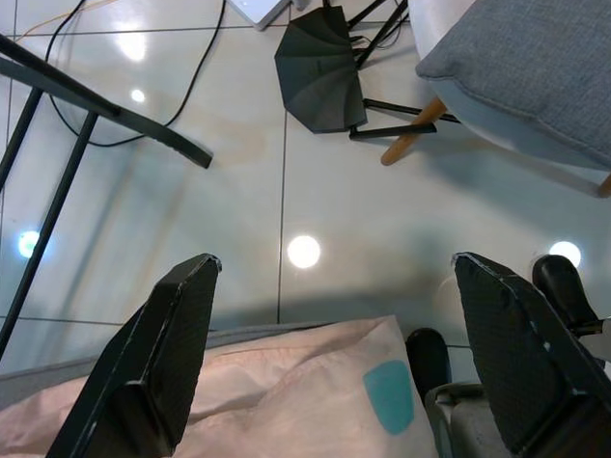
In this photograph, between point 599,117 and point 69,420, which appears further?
point 599,117

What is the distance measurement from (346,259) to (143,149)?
1.598 ft

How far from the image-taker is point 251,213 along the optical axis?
0.787m

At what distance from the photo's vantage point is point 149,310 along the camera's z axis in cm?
8.0

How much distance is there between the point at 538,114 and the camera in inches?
10.65

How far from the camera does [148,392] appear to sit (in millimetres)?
68

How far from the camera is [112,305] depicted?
0.805 m

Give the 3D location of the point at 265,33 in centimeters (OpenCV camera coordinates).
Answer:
(-8.5, -42.0, 83.9)

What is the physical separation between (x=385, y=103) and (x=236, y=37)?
1.171 ft

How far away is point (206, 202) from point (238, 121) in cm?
18.2

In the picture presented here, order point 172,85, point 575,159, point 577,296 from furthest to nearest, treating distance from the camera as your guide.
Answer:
point 172,85 > point 577,296 > point 575,159

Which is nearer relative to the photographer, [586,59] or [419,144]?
[586,59]

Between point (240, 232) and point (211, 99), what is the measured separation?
0.295 m

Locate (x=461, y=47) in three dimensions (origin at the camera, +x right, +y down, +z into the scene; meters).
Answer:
(0.110, -0.127, 0.273)

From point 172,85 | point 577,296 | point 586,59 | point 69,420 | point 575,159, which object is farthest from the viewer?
point 172,85

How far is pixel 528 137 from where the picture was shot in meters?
0.331

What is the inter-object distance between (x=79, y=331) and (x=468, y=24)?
0.867 meters

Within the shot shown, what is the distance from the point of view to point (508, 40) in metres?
0.253

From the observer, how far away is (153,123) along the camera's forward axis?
29.42 inches

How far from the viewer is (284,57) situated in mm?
813

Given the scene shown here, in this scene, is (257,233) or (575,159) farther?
(257,233)

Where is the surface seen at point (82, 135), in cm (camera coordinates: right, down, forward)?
(-39.8, -16.7, 70.3)
